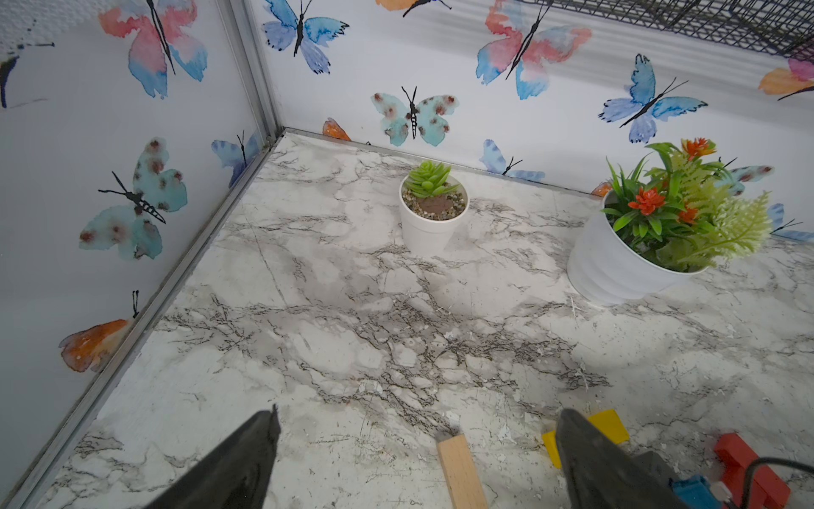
How far past the fingertips, in the pointing direction, is the yellow block at pixel (606, 419)? Tell me briefly.
Something like 144 millimetres.
The yellow block at pixel (606, 419) left of the gripper? True or false?
false
